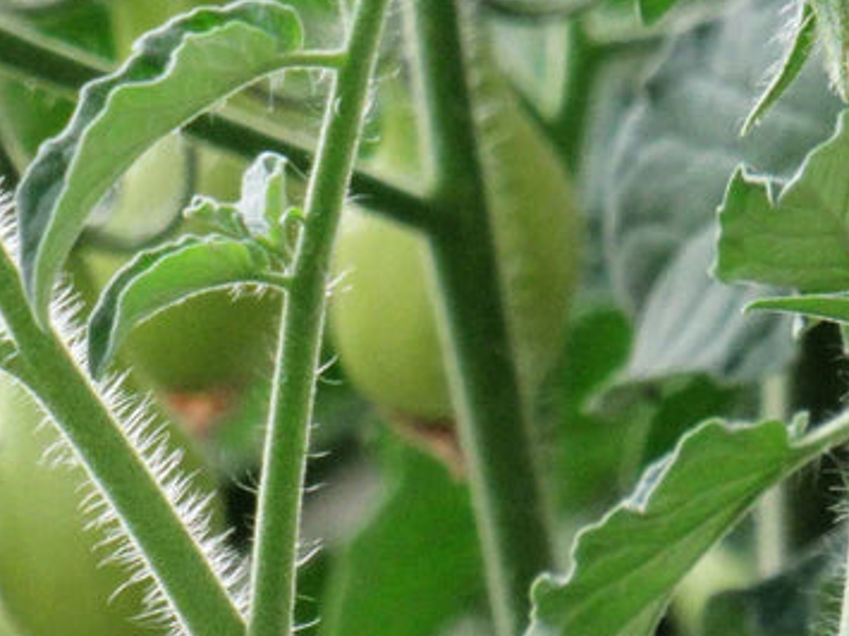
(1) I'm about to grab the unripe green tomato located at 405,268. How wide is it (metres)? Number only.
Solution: 0.032
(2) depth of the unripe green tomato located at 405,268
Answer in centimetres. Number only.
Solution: 45.1
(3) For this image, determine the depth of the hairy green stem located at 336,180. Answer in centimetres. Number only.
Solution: 32.3
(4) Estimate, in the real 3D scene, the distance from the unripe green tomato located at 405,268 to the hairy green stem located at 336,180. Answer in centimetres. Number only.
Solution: 12.9
